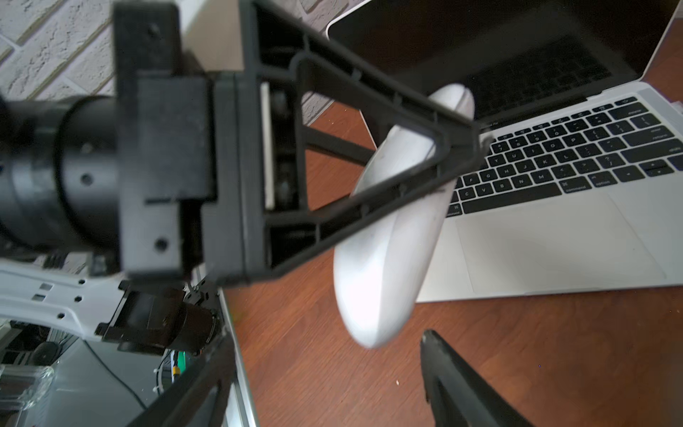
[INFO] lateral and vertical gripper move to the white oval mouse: 18mm right; 35mm up
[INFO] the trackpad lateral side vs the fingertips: right
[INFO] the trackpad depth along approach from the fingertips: 138mm
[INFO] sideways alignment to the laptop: 243mm right
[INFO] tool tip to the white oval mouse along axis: 7mm
